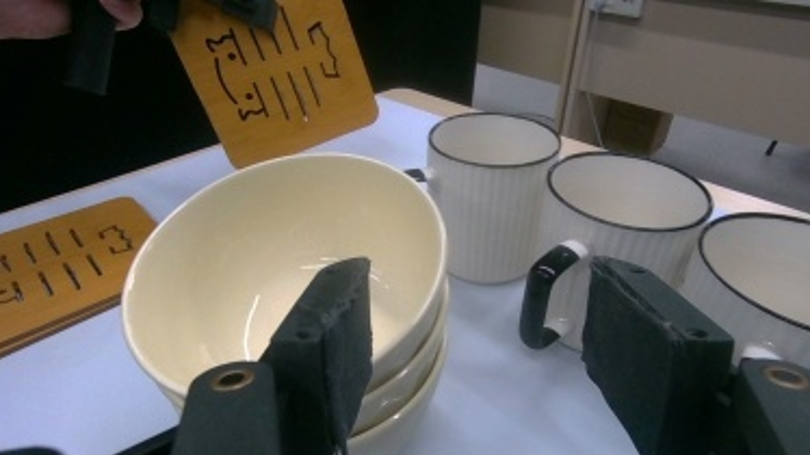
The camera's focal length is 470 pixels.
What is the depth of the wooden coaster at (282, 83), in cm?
39.3
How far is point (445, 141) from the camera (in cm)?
32.8
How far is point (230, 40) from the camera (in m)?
0.362
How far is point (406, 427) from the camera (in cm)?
19.2
